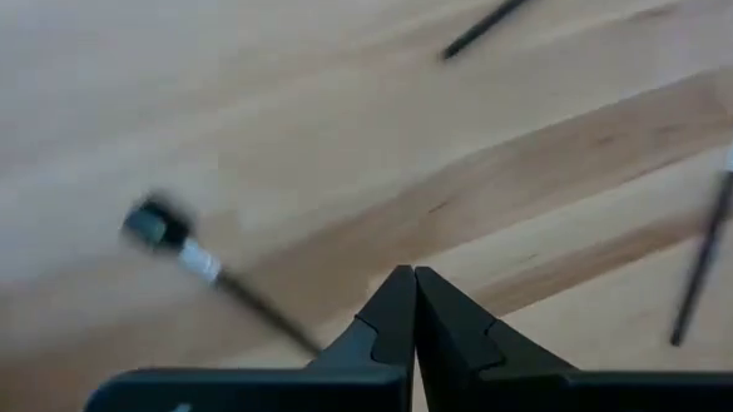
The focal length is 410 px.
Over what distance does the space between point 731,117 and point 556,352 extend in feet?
0.555

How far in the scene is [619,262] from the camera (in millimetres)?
216

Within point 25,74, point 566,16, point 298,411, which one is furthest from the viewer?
point 566,16

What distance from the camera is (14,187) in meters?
0.186

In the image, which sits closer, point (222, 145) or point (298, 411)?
point (298, 411)

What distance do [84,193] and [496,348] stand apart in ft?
0.649

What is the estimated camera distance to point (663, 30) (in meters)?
0.221

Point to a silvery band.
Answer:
[192, 254]

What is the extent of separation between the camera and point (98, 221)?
189 mm

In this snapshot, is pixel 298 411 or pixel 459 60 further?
pixel 459 60

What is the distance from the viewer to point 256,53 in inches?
7.79

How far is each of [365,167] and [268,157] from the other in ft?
0.153

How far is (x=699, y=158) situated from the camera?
0.222 meters

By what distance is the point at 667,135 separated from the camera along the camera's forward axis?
0.723 feet

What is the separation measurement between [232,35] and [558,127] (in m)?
0.171

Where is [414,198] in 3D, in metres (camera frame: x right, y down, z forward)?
(0.024, -0.004, 0.205)

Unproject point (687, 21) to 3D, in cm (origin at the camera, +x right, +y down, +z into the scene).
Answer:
(18.1, -10.4, 22.3)

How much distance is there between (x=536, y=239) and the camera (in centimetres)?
21.2
